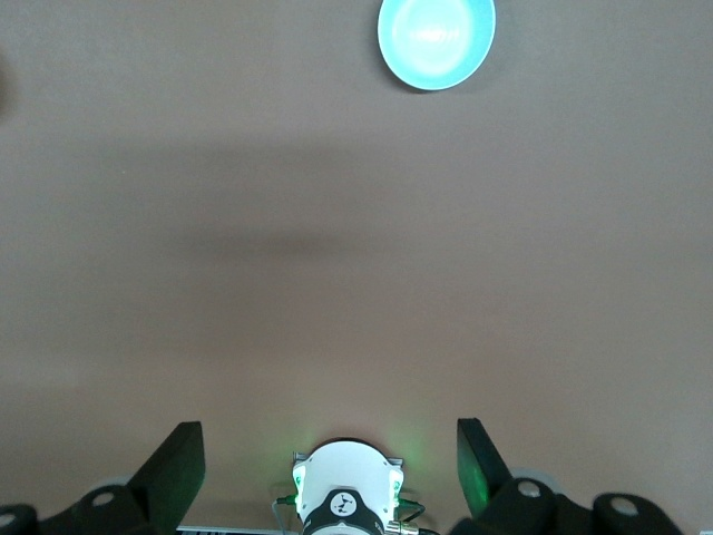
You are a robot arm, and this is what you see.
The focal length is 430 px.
In the comparison between point 274,499 and point 521,144, the closer to the camera is point 521,144.
The range from the camera to point 487,216 is 56.5 cm.
From the lens, point 693,474 is about 72.4 cm away.
The distance between the camera and point 579,190 comes out to 54.6 cm.
Point 617,146 sits 52.4 cm from the camera.
Measured point to point, point 487,216 and point 274,499 are 63.3 cm apart.
